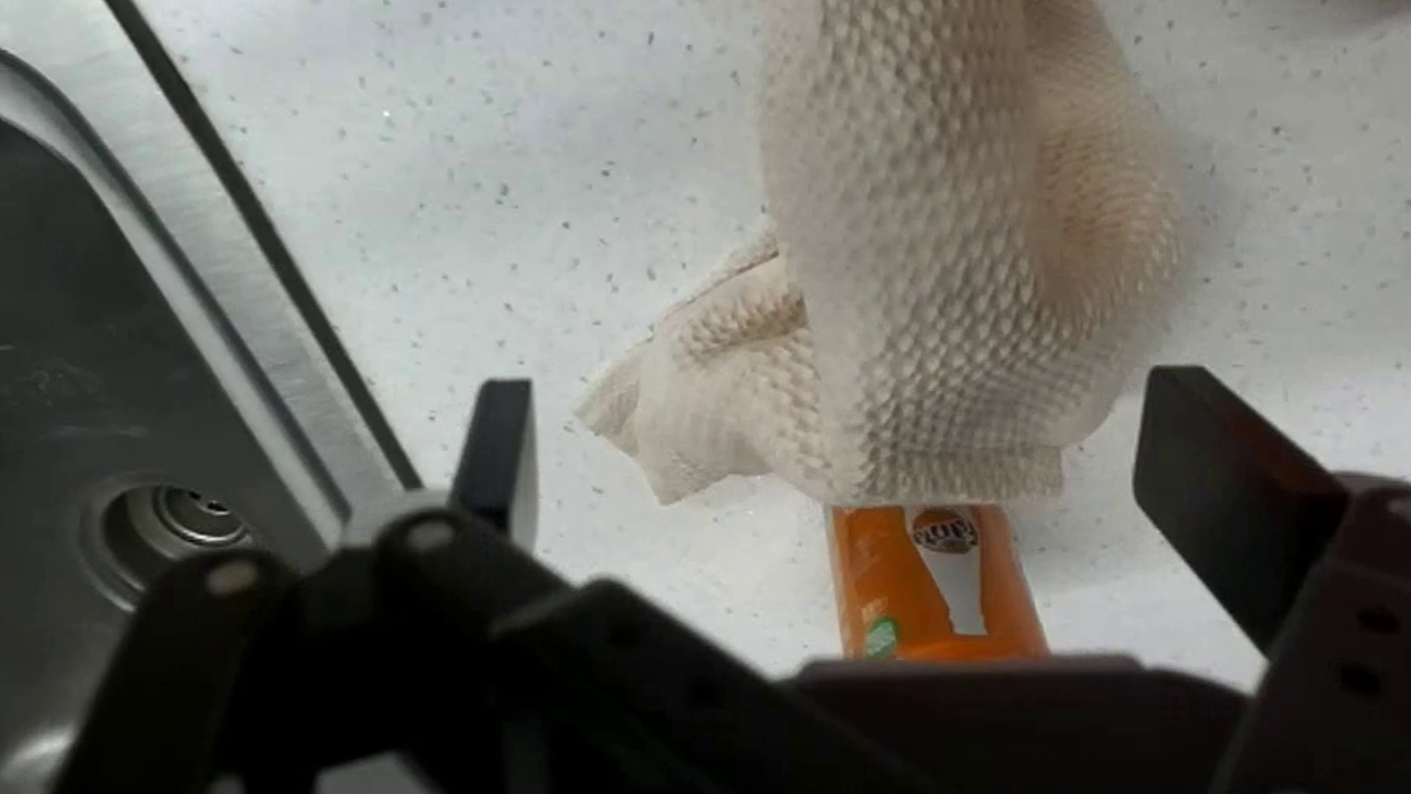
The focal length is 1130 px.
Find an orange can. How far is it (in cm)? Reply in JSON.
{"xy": [934, 605], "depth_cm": 32.9}
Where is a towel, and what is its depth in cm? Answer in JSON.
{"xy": [887, 362], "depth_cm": 26.8}
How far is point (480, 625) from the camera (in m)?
0.099
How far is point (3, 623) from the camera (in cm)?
60.7
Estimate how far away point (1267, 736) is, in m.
0.076
